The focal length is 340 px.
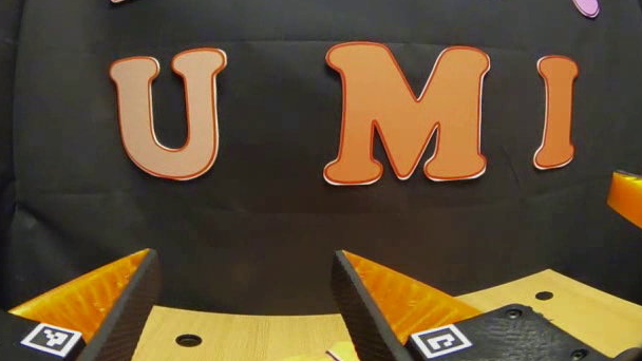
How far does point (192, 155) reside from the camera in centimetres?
67.3

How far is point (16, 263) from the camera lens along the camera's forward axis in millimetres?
585

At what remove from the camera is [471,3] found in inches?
26.25

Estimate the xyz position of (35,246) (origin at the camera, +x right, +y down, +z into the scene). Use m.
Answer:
(-0.711, 0.250, 0.638)

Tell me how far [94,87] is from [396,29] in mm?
710

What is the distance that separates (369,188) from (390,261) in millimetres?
218

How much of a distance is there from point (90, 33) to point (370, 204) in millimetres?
796

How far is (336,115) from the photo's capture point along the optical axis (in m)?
0.688

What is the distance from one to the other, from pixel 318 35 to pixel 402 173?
1.250ft

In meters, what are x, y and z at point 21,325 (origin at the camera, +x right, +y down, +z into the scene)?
(-0.077, 0.055, 0.059)

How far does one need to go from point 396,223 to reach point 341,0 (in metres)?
0.573

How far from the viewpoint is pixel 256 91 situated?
65.6 cm

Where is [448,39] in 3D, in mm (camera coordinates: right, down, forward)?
(311, -343, 679)

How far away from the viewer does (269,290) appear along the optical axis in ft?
2.531

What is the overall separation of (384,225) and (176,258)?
48.2 centimetres

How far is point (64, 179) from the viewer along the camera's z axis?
652mm

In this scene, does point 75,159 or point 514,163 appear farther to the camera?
point 514,163

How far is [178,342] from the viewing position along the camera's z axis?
1.978 feet

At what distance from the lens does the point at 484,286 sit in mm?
851
